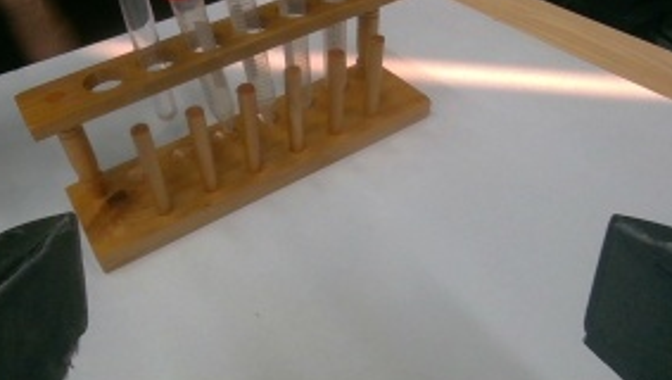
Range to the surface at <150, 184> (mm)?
The surface at <150, 184> sits about 274 mm away.
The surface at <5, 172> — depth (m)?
That's 0.337 m.
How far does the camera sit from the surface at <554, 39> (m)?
Looks like 0.488 m.
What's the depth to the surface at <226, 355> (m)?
Approximately 0.244 m.
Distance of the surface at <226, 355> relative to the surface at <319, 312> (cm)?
About 5.1 cm, straight-line.
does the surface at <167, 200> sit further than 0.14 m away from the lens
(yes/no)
yes
